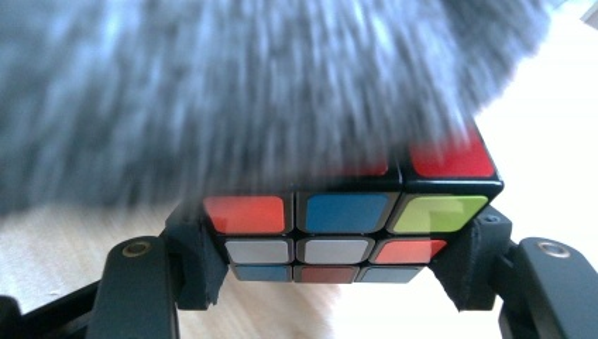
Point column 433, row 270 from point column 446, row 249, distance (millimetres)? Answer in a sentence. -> It's about 10 millimeters.
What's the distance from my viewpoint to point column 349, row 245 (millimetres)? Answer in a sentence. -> It's roughly 79 millimeters from the lens.
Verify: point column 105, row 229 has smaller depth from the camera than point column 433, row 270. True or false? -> false
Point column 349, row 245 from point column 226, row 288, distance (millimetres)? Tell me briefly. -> About 74 millimeters apart.
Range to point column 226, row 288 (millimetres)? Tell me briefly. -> Roughly 130 millimeters.
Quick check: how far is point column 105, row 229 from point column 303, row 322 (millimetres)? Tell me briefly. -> About 96 millimeters.
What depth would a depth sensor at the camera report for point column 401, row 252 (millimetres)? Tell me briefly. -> Estimated at 82 millimeters.
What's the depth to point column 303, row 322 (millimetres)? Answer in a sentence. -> I'd estimate 129 millimeters.
